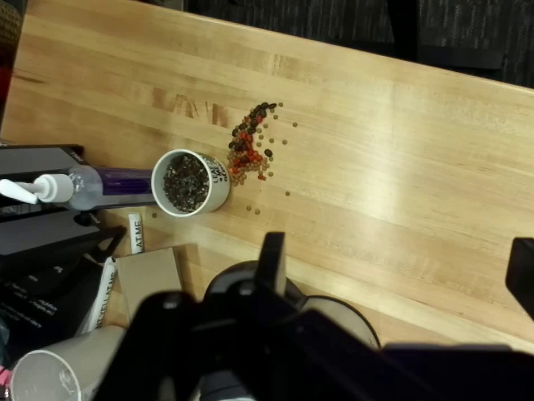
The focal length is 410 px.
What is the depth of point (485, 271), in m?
0.460
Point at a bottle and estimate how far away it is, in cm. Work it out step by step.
Position in the image: (90, 188)
Edge pixels: (3, 195), (150, 181)
Apparent size = √((150 - 3)² + (195 - 181)²) = 148 px
Physical size ≈ 15.7 cm
Distance = focal length · physical size / apparent size = 410 · 15.7 / 148 = 43.5 cm
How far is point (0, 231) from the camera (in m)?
0.439
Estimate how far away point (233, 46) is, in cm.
52.1
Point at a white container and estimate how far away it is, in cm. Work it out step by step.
Position in the image: (218, 177)
Edge pixels: (151, 183), (230, 183)
Apparent size = 230 - 151 = 79 px
Physical size ≈ 9.3 cm
Distance = focal length · physical size / apparent size = 410 · 9.3 / 79 = 48.3 cm
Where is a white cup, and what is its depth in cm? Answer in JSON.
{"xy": [83, 354], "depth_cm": 48.0}
